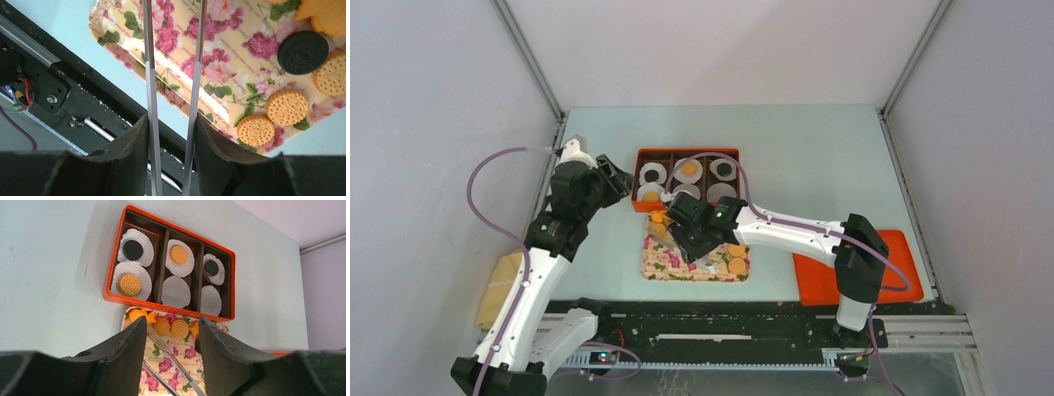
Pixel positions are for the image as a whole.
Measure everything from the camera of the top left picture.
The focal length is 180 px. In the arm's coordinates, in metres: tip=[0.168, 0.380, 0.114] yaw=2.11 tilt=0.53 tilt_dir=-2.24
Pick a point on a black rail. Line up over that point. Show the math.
Black rail: pixel (81, 110)
Spot straight below the gripper: (187, 82)
Gap right in the picture ~ -0.176 m
Gap up in the picture ~ -0.061 m
Picture right, in the arm's axes = (cos(yaw), sin(yaw)) = (cos(2.11), sin(2.11)) = (-0.513, 0.858)
Picture up, in the arm's axes = (-sin(yaw), cos(yaw)) = (-0.858, -0.513)
Move = gap right * picture right + gap up * picture up = -0.176 * (-0.513, 0.858) + (-0.061) * (-0.858, -0.513) = (0.143, -0.120) m
New position = tip + move = (0.168, 0.380) + (0.143, -0.120) = (0.311, 0.260) m
Length of the move = sqrt(0.143**2 + (-0.120)**2) = 0.187 m
Lined up to begin with (within 0.02 m)? 0.187 >= 0.02, so no
